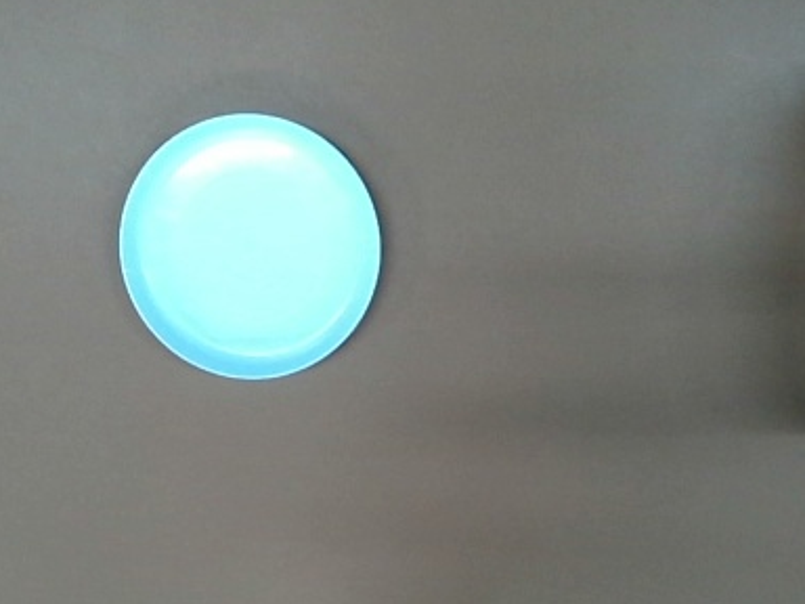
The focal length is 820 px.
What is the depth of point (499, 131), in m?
0.558
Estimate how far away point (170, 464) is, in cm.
63.6
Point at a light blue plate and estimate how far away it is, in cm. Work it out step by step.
Location: (250, 221)
Endpoints: (250, 114), (250, 378)
Size in pixels = 378 − 114 = 264 px
Actual size ≈ 18.6 cm
Distance = focal length × actual size ÷ size in pixels = 820 × 18.6 ÷ 264 = 57.8 cm
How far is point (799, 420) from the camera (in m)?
0.596
